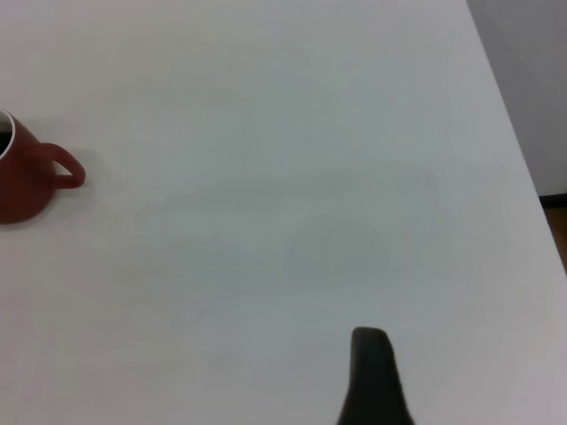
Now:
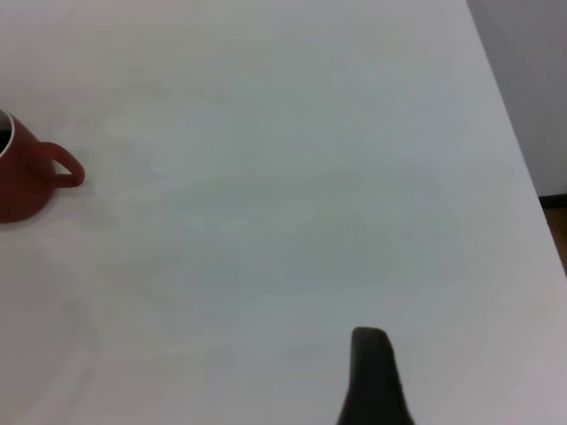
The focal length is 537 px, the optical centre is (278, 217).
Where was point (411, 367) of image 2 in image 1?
[411, 366]
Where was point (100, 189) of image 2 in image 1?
[101, 190]
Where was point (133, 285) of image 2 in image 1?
[133, 285]
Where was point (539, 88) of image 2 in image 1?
[539, 88]
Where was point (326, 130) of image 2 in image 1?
[326, 130]
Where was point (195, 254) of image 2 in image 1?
[195, 254]
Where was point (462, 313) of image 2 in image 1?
[461, 312]
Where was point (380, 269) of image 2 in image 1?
[380, 269]
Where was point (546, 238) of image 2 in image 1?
[545, 237]
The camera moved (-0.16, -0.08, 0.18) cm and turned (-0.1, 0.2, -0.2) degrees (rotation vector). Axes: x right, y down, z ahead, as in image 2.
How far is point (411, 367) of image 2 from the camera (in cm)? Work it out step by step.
Same point in image 1: (411, 366)
Lens distortion: small
With the camera's turn undone = (411, 366) rotated by (0.1, -0.2, 0.2) degrees = (408, 365)
Disparity in x = 408 - 411 = -3 px, too small to triangulate
Estimated depth ≈ 47.0 cm
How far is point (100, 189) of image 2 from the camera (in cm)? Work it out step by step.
Same point in image 1: (101, 190)
Lens distortion: small
With the camera's turn undone = (101, 190) rotated by (0.1, -0.2, 0.2) degrees = (99, 188)
Disparity in x = 99 - 100 = -1 px, too small to triangulate
Estimated depth ≈ 55.6 cm
